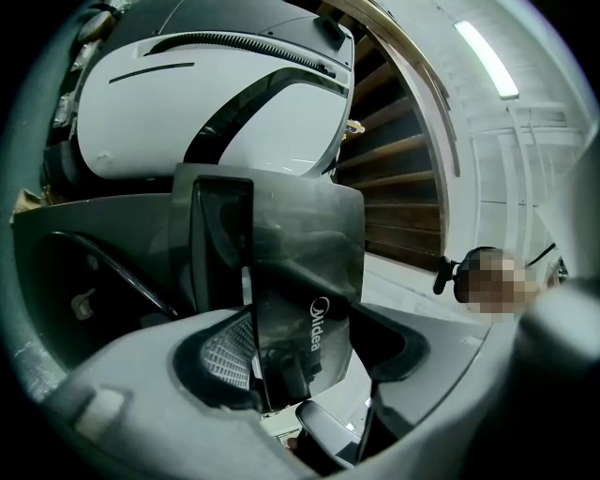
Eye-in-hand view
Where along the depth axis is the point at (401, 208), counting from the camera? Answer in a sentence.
The camera sees the point at (401, 208) at a depth of 130.1cm.
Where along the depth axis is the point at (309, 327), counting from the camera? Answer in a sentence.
The camera sees the point at (309, 327) at a depth of 9.7cm.
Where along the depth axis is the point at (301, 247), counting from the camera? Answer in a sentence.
The camera sees the point at (301, 247) at a depth of 9.4cm.
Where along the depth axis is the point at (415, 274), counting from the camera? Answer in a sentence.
The camera sees the point at (415, 274) at a depth of 126.1cm.
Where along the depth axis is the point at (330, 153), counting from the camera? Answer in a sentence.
The camera sees the point at (330, 153) at a depth of 42.1cm.
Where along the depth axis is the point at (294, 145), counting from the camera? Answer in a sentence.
The camera sees the point at (294, 145) at a depth of 37.2cm.
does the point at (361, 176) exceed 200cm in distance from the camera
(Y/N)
N.
